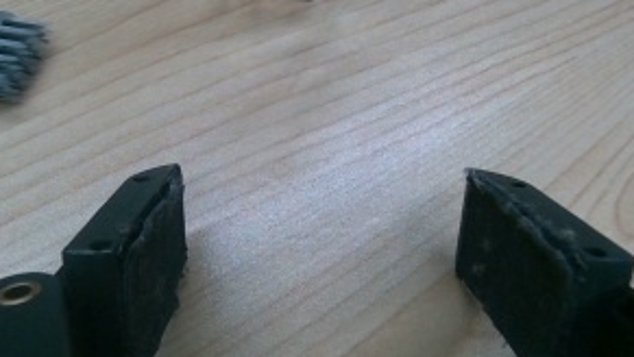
Query: Which is nearest the camera out of the point at 489,42 and the point at 417,240?
Result: the point at 417,240
Query: What margin of depth does the point at 528,25 have over the point at 545,142?
Result: approx. 0.022 m
Query: quick q: the point at 88,212 under 0.22 m from the cam?
Result: yes
Query: The point at 262,179 — depth?
Result: approx. 0.115 m
Query: Calculate the distance from the point at 255,35 to the point at 88,212.
Result: approx. 0.070 m
Query: depth of the point at 255,35
Result: approx. 0.139 m
